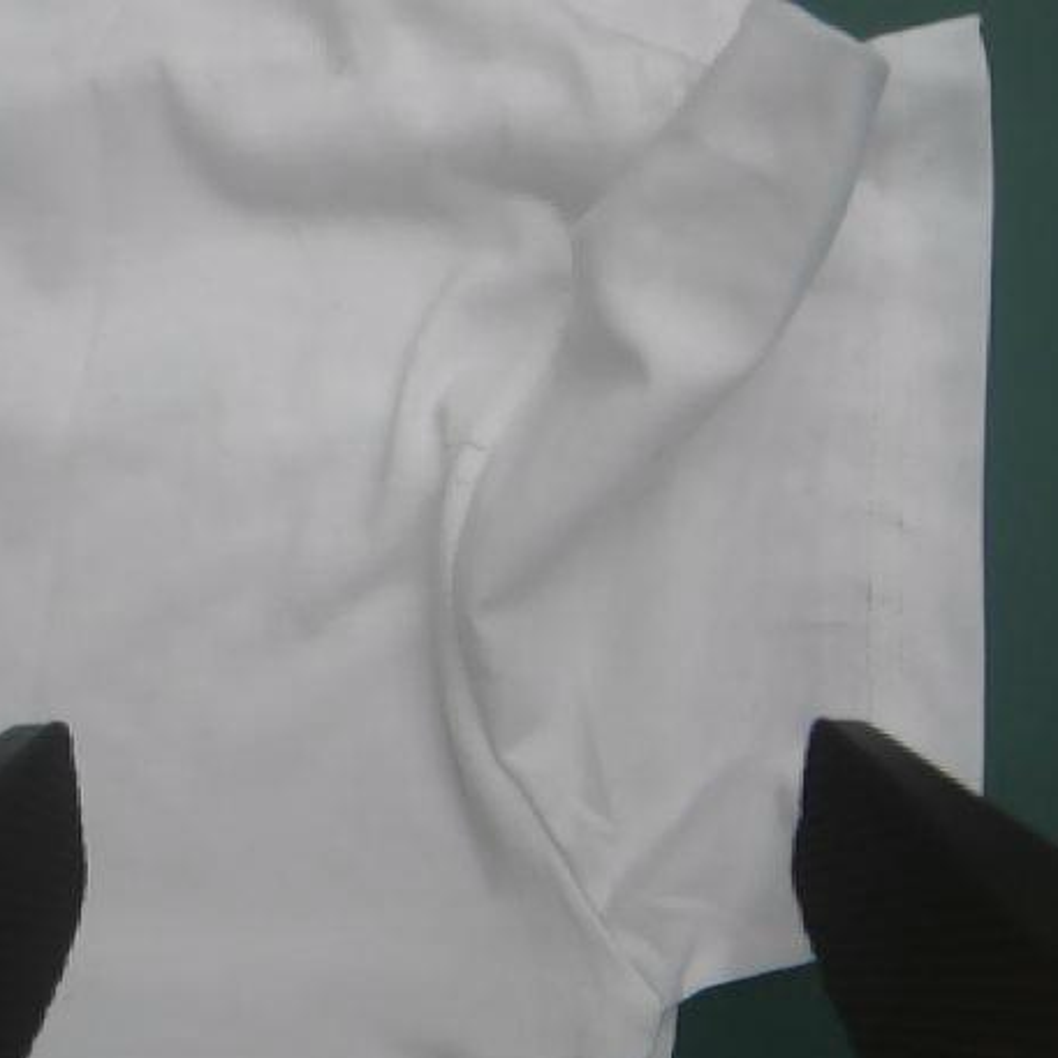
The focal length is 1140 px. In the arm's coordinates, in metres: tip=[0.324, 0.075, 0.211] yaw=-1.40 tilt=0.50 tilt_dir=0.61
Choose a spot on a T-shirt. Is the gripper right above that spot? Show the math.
T-shirt: pixel (424, 417)
Going straight down, the gripper lands at: (555, 700)
Error right in the picture ≈ -0.030 m
Error up in the picture ≈ 0.063 m
Picture right, in the arm's axes = (cos(yaw), sin(yaw)) = (cos(-1.40), sin(-1.40)) = (0.170, -0.985)
Picture up, in the arm's axes = (-sin(yaw), cos(yaw)) = (0.985, 0.170)
Move = error right × picture right + error up × picture up = -0.030 × (0.170, -0.985) + 0.063 × (0.985, 0.170) = (0.057, 0.040) m
Goal = tip + move = (0.324, 0.075) + (0.057, 0.040) = (0.381, 0.115) m
Distance to move = √(0.057² + 0.040²) = 0.070 m
Lined up (within 0.02 m)? 0.070 ≥ 0.02, so no
